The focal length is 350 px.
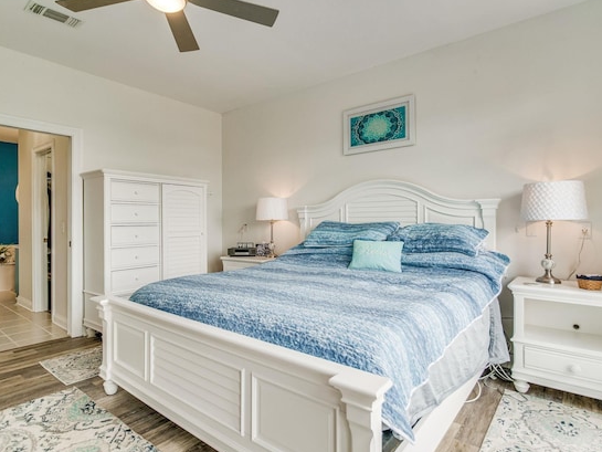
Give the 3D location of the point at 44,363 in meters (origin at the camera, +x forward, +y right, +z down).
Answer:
(2.84, -2.03, 1.08)

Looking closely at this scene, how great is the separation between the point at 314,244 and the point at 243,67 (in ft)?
6.16

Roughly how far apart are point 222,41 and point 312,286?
2.25 meters

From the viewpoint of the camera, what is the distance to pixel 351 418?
1069 millimetres

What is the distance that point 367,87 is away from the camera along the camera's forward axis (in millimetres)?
3525

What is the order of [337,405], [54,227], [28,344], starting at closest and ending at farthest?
[337,405], [28,344], [54,227]

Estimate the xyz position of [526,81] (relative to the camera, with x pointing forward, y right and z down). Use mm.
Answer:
(2656, 1718, -1103)

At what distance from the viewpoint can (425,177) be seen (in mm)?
3171

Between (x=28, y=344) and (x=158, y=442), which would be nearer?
(x=158, y=442)

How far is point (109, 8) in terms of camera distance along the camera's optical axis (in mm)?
2518

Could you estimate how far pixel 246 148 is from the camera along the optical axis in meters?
4.65

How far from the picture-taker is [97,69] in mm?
3518

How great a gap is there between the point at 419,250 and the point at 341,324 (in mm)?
1512

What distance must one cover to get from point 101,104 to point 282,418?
3735 millimetres

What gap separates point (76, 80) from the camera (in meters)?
3.55

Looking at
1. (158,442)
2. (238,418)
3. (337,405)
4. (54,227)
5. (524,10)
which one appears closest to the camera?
(337,405)

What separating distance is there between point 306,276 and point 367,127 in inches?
73.0

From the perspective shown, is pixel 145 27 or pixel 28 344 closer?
pixel 145 27

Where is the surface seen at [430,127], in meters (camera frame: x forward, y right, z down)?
(3.13, 1.16, -0.88)

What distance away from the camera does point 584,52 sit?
244 centimetres

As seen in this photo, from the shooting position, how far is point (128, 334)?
2.11m

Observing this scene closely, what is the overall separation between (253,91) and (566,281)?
352cm

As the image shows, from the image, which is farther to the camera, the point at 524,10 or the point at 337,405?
the point at 524,10
